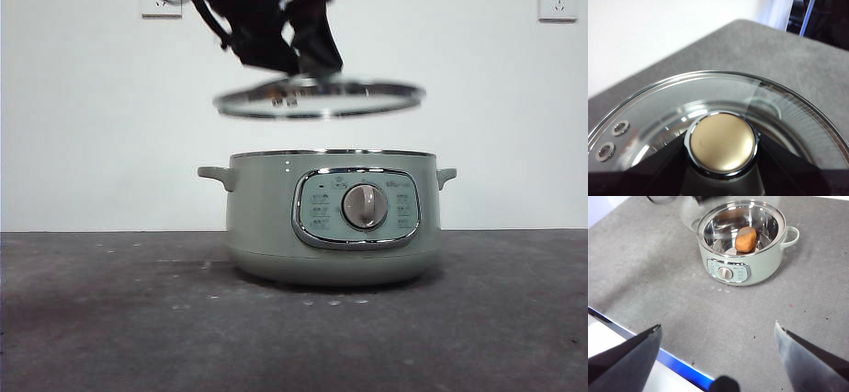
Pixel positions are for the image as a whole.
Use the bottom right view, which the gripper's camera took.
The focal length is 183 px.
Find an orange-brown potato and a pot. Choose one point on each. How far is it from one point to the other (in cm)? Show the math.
Orange-brown potato: pixel (746, 238), depth ≈ 51.4 cm
Pot: pixel (743, 261), depth ≈ 43.8 cm
Gap across the image ≈ 7.8 cm
Depth gap = 51.4 - 43.8 = 7.6 cm
Distance = √(gap across the image² + depth gap²) = √(7.8² + 7.6²) = 10.9 cm
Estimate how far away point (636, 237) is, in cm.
75.2
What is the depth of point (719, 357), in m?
0.44
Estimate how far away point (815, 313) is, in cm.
46.6
